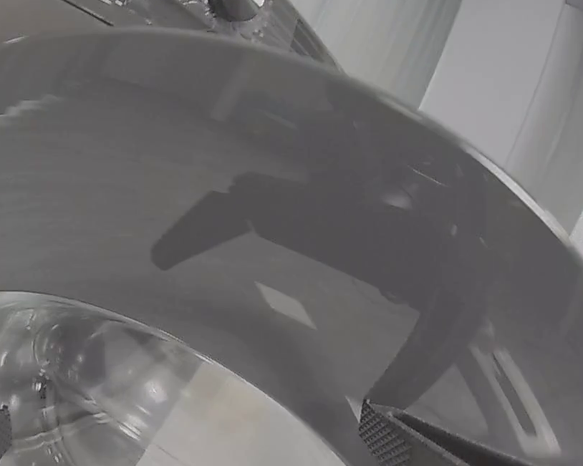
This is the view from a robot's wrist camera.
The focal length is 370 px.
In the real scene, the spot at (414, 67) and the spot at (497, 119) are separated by 71.4 cm, point to point.
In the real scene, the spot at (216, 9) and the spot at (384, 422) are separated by 29.4 cm, point to point.
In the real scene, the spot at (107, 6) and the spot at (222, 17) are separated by 10.0 cm, point to point.
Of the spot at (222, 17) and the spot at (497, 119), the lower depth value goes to the spot at (222, 17).
